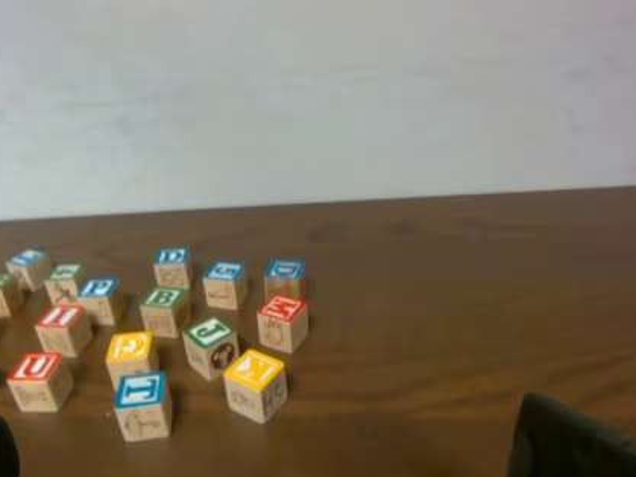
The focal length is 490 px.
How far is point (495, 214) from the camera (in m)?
0.543
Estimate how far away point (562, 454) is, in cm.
8.0
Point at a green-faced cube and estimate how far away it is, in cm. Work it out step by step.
Position in the image: (211, 336)
Edges: (191, 367), (227, 325)
Apparent span = √((227 - 191)² + (367 - 325)²) = 55 px
Actual span ≈ 4.1 cm
Distance = focal length × actual span / apparent span = 490 × 4.1 / 55 = 36.5 cm
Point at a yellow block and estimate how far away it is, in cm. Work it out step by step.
Position in the image: (254, 369)
Edges: (234, 361), (274, 378)
Apparent span = √((274 - 234)² + (378 - 361)²) = 43 px
Actual span ≈ 3.0 cm
Distance = focal length × actual span / apparent span = 490 × 3.0 / 43 = 34.2 cm
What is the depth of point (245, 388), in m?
0.313
